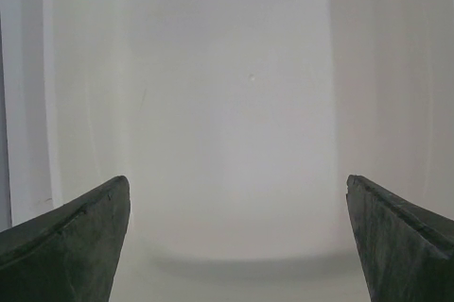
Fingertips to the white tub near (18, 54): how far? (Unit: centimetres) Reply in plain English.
Around 38.9 centimetres, I'd say.

